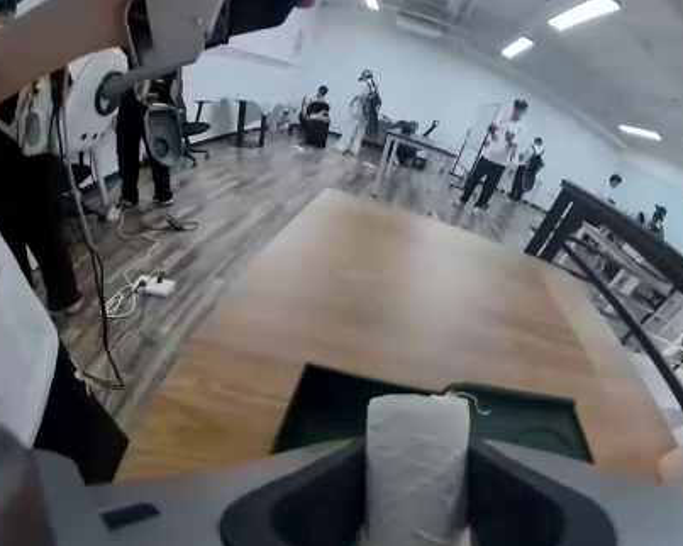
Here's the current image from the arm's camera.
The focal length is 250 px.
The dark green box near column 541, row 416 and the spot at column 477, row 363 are 6 in apart.
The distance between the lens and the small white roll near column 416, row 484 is 3 in.
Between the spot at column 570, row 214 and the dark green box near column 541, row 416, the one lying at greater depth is the spot at column 570, row 214.
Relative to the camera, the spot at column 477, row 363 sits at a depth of 12 in.
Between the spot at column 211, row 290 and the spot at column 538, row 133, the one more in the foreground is the spot at column 211, row 290.
